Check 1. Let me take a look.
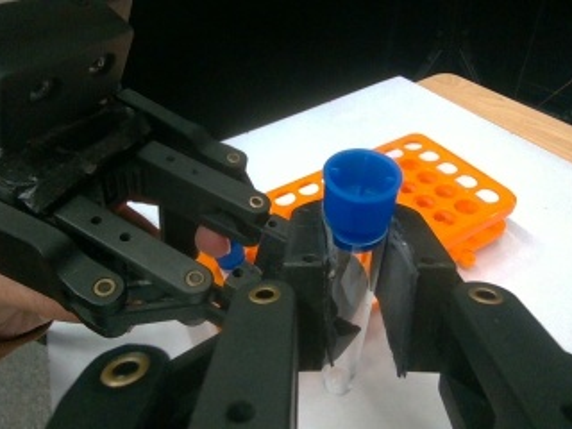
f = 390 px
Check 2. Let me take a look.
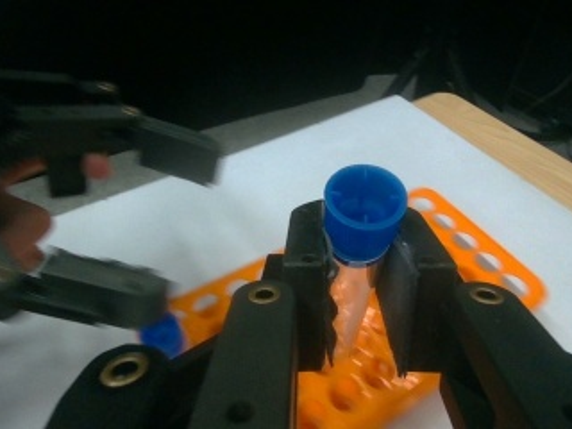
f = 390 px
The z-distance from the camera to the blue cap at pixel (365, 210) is 0.08 m.
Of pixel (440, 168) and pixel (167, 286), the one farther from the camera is pixel (440, 168).
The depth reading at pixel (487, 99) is 1.39 m.
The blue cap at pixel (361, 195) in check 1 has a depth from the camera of 0.07 m.
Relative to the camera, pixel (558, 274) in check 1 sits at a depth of 0.29 m.
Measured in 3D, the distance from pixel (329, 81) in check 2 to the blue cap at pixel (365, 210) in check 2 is 1.29 m.
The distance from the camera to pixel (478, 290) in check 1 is 0.07 m.
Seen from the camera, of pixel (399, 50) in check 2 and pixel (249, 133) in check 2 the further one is pixel (399, 50) in check 2.
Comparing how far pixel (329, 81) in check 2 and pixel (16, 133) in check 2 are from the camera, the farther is pixel (329, 81) in check 2.
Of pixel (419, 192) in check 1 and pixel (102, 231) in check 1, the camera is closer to pixel (102, 231) in check 1.
